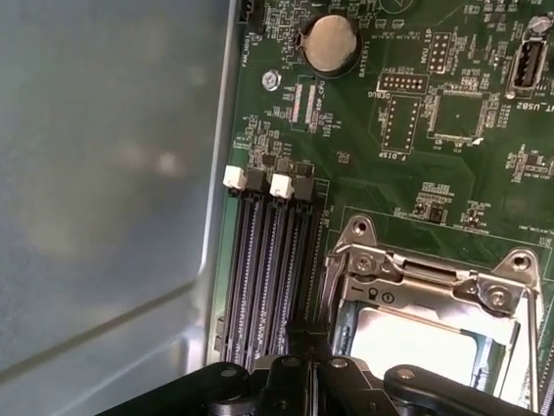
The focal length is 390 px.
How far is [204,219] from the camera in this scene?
6.64 inches

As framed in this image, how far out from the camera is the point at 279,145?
0.528 feet

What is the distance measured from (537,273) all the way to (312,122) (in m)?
0.10

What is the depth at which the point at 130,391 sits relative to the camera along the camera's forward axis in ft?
0.49

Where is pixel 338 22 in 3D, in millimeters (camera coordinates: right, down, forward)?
(22, -67, 141)

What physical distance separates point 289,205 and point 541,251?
0.288 ft

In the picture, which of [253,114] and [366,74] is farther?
[253,114]

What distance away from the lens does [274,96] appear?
160mm

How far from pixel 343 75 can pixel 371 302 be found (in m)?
0.09

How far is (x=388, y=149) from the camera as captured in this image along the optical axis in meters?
0.14

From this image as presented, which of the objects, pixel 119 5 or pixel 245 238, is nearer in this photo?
pixel 119 5

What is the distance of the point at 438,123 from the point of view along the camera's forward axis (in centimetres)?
13.6

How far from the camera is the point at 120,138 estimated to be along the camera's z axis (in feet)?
0.39

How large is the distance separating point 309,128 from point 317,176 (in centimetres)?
1.9

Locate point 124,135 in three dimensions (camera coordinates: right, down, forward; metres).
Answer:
(-0.047, -0.022, 0.119)

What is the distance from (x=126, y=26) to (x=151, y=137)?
0.03m

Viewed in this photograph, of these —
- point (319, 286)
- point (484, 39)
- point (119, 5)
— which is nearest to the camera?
point (119, 5)

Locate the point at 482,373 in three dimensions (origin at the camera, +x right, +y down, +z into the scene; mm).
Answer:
(73, 59, 134)

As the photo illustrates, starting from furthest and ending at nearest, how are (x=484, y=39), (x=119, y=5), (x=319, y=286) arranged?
(x=319, y=286) > (x=484, y=39) > (x=119, y=5)

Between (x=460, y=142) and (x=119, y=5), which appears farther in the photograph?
(x=460, y=142)

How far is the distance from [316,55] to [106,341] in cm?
12.6

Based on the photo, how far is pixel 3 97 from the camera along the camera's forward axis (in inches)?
3.34

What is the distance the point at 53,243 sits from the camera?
4.07 inches
